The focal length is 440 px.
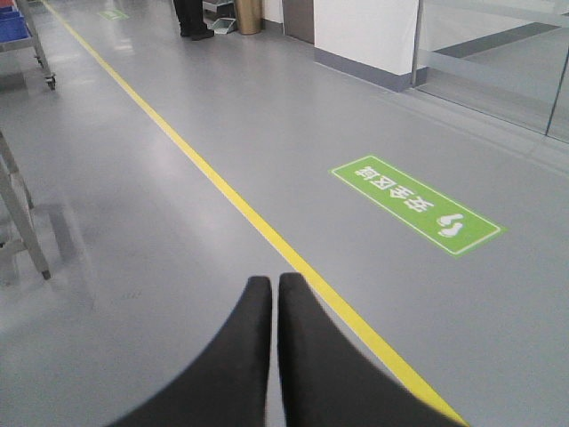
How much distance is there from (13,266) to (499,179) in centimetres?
204.2

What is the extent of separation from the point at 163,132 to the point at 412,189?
1482mm

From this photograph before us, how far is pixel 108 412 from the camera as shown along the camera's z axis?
1159mm

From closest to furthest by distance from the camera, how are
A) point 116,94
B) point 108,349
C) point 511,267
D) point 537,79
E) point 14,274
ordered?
point 108,349
point 511,267
point 14,274
point 537,79
point 116,94

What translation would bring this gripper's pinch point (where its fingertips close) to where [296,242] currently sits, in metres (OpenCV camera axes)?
(0.084, 0.154, 1.555)

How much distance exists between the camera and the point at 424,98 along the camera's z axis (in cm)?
280.3

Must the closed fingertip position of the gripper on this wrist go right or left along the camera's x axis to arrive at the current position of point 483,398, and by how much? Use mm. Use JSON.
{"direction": "right", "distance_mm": 524}

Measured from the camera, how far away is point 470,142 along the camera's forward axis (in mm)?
2269

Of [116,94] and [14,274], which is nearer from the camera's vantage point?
[14,274]

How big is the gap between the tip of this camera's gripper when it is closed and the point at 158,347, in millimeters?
1320

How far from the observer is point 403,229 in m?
1.704

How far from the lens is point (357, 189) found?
196.8 centimetres

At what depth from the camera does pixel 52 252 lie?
1.750m

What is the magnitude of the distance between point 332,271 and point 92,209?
1.130 m

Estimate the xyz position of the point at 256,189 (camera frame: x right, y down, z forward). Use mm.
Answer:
(-84, -25, 2023)

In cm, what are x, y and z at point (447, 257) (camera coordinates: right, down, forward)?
(60.9, 22.2, 155.5)

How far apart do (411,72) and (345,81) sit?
0.475 m

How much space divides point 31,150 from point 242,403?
2.865 metres

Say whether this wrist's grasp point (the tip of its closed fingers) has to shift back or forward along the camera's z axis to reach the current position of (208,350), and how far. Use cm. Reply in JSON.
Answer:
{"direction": "back", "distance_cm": 4.2}

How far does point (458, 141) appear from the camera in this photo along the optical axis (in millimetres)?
2286

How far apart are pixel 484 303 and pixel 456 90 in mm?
1724

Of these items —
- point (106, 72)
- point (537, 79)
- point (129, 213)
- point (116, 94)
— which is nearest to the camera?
point (129, 213)

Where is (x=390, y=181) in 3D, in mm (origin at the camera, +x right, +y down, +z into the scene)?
(527, -57, 1994)

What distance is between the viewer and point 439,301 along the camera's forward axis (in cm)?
139.1

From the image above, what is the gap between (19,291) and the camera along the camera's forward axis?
1573mm

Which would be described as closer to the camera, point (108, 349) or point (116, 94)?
point (108, 349)

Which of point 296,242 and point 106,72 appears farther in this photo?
point 106,72
